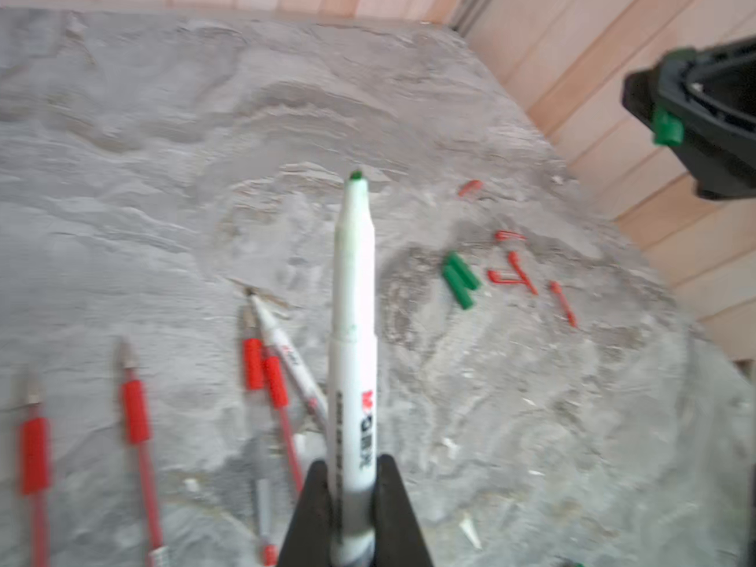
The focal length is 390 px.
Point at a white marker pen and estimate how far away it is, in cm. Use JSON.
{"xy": [351, 319], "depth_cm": 9.0}
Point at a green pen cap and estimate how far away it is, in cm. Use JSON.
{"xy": [667, 128], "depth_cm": 16.4}
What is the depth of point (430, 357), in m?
0.314
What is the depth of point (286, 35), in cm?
44.1
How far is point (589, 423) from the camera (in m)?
0.363
